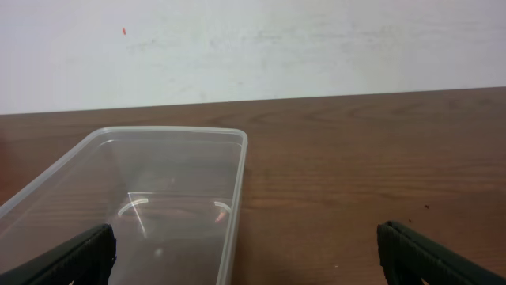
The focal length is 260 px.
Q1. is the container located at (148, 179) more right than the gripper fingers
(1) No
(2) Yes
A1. (1)

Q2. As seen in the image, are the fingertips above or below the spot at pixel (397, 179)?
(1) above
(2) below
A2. (2)

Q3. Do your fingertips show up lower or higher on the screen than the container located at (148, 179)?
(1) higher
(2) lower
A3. (2)

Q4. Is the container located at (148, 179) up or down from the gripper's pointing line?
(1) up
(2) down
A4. (2)

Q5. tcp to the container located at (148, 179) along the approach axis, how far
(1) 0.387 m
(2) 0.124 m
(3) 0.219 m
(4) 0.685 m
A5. (3)

